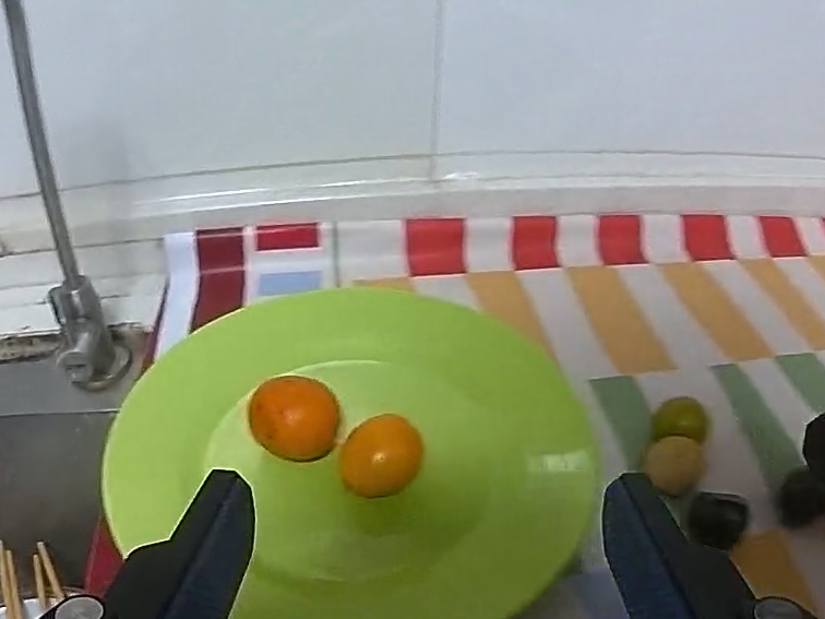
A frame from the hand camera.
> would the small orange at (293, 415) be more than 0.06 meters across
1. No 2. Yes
1
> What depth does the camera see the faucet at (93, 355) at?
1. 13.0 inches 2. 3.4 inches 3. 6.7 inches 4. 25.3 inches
1
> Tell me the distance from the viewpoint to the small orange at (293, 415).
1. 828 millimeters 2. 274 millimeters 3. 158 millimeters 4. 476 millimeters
2
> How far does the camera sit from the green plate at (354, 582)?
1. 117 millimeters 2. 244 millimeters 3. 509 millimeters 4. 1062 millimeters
2
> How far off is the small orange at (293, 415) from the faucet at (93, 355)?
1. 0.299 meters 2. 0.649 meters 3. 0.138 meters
3
